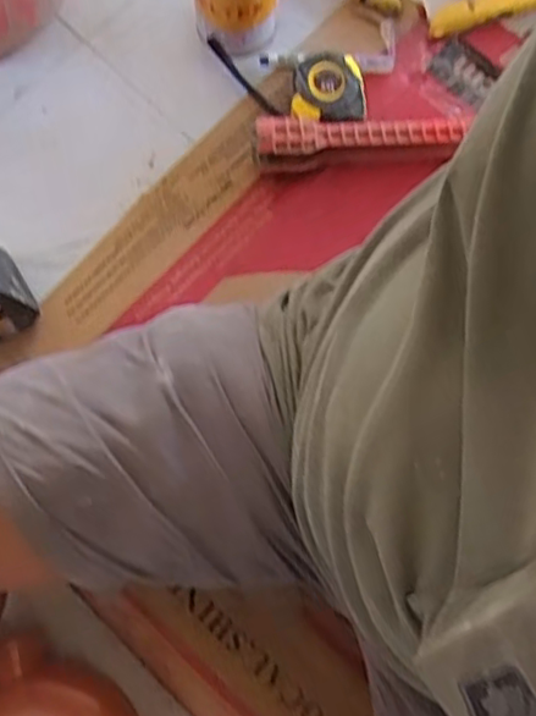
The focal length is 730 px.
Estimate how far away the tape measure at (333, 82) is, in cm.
71.9
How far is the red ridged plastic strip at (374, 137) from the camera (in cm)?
70.3
